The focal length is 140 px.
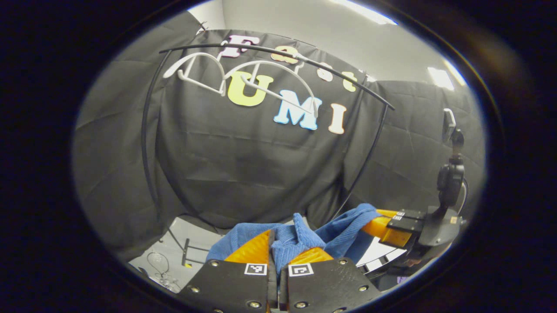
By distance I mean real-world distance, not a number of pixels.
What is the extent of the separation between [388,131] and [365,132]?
27.3 centimetres

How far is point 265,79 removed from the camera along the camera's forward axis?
2.720 ft

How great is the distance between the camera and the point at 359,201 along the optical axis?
1.102 meters

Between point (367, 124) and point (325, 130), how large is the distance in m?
0.474

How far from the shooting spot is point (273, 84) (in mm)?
848

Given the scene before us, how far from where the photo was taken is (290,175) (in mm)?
1035

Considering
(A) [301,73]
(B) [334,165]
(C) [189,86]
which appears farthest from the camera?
(B) [334,165]

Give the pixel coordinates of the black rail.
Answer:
(269, 50)

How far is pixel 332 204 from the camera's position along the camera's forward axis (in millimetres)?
1275

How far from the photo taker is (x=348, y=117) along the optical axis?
103.6cm

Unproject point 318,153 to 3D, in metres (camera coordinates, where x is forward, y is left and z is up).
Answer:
(1.048, -0.317, 0.041)

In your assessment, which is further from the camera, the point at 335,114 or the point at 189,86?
the point at 335,114

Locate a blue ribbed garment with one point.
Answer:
(300, 237)

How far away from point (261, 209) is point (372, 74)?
1924mm

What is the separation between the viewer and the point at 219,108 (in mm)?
789

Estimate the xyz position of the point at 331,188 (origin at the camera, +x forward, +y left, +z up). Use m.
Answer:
(1.233, -0.516, -0.333)

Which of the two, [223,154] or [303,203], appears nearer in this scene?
[223,154]

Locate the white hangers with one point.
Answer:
(243,81)

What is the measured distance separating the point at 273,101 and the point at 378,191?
3.915 ft

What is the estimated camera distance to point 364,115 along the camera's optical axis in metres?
1.046
